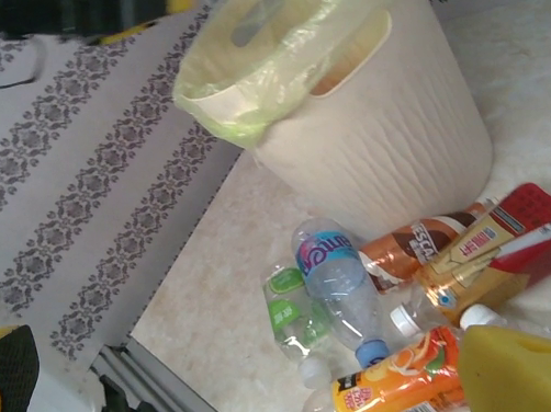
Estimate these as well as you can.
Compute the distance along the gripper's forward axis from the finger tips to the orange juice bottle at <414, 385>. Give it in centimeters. 18.0
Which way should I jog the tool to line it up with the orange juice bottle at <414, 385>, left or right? right
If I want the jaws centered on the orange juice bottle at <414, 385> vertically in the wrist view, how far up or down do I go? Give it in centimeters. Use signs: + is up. -23.4
